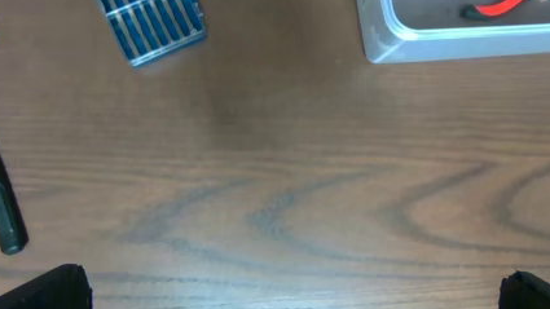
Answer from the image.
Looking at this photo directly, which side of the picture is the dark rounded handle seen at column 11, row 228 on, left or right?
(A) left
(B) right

(A) left

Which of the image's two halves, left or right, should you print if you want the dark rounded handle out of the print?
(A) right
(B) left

(A) right

